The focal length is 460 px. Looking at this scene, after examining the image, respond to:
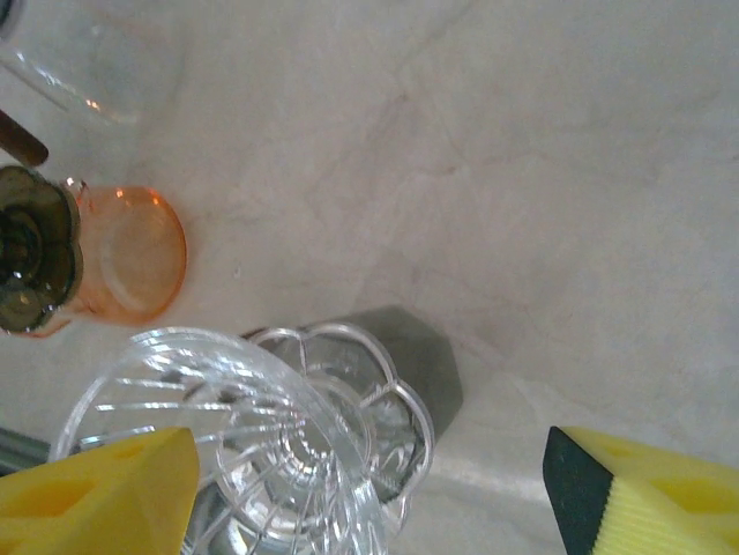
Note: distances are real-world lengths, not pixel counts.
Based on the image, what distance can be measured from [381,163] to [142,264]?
199 millimetres

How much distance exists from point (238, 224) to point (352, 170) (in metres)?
0.09

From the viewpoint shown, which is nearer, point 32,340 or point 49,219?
point 49,219

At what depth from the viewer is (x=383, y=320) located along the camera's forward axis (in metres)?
0.28

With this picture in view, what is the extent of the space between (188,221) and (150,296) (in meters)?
0.07

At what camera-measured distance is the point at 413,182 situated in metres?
0.27

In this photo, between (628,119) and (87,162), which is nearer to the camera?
(628,119)

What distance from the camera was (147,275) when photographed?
34.2 cm

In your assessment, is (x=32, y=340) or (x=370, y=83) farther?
(x=32, y=340)

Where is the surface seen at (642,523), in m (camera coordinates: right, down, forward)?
(0.039, 0.034, 0.062)

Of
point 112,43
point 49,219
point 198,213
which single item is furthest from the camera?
point 112,43

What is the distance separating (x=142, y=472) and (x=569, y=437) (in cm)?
7.4

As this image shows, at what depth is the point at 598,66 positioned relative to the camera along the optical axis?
237 millimetres

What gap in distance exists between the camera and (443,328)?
0.27 m

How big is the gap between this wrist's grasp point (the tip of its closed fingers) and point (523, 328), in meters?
0.18

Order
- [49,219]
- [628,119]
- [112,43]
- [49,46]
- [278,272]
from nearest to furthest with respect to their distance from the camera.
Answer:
1. [628,119]
2. [49,219]
3. [278,272]
4. [112,43]
5. [49,46]

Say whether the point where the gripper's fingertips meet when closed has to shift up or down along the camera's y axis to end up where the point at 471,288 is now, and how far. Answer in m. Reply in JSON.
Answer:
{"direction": "up", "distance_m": 0.030}

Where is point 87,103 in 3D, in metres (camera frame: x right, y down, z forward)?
(-0.230, -0.146, 0.373)

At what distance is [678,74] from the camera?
0.735 feet

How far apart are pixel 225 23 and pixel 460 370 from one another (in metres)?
0.29

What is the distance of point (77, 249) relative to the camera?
251 mm

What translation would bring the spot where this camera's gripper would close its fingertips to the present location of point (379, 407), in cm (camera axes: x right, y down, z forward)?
(0.4, 1.5, 8.4)

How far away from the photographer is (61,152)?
383 millimetres

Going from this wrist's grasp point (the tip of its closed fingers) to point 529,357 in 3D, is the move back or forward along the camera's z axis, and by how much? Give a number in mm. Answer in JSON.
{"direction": "forward", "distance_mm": 156}

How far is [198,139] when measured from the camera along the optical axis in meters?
0.33

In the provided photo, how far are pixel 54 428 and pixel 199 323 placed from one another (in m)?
0.18

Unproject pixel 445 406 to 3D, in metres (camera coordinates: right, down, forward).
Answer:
(0.047, 0.074, 0.265)
